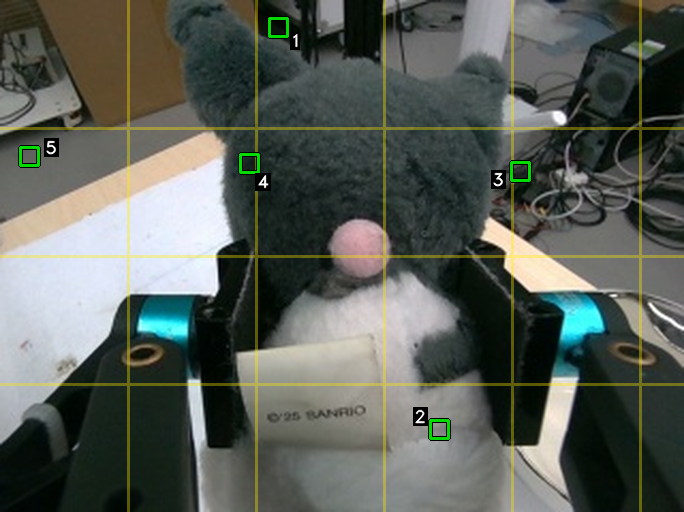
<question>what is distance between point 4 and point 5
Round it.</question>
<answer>about 2.0 m</answer>
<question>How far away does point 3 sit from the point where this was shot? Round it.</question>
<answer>about 1.4 m</answer>
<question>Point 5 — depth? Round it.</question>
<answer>about 1.7 m</answer>
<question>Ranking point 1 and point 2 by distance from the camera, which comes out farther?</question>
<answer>point 1</answer>
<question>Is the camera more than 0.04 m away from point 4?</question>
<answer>yes</answer>
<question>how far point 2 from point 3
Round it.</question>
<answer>about 1.5 m</answer>
